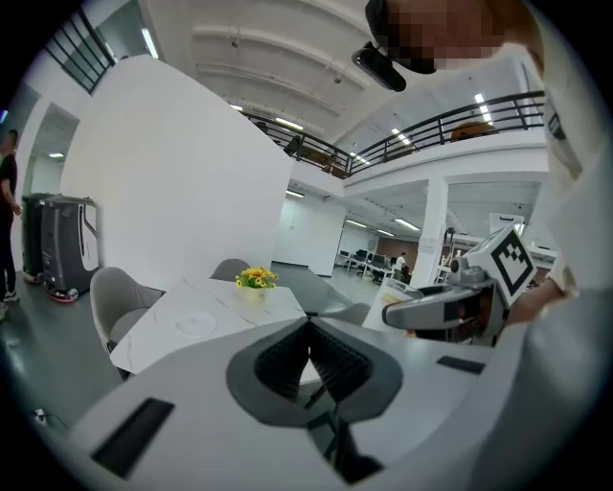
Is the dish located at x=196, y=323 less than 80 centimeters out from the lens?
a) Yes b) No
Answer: a)
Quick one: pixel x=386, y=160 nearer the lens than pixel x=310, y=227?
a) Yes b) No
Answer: a)
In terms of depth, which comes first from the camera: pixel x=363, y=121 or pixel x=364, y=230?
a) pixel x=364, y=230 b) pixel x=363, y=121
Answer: b)
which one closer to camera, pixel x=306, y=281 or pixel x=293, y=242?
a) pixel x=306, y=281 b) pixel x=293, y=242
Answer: a)
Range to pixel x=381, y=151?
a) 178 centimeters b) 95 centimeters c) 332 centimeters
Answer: c)
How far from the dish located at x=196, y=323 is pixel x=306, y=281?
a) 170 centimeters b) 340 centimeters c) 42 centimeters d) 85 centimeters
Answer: b)
